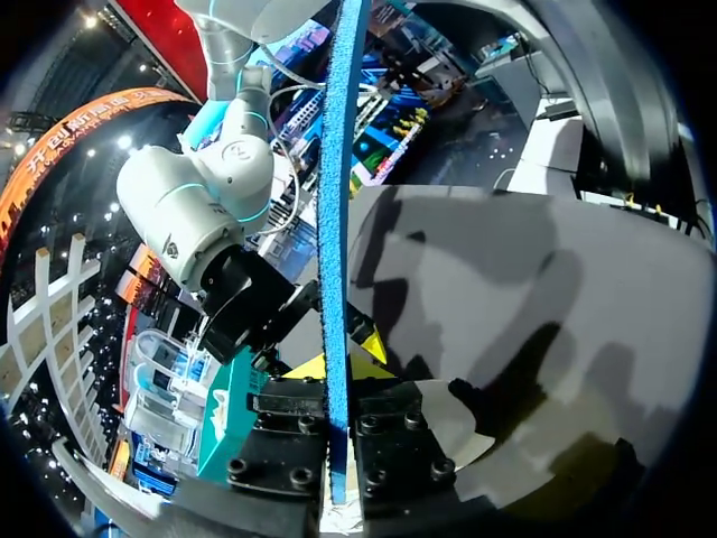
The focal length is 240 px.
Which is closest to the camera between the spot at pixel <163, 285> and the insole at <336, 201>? The insole at <336, 201>
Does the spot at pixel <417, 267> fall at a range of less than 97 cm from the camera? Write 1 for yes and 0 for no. 1
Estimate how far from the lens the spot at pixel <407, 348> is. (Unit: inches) 12.4 in
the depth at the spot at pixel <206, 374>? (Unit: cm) 374.1 cm
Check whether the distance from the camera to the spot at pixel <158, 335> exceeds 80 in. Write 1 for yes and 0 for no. 1
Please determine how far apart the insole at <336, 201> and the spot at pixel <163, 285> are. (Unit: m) 6.312 m
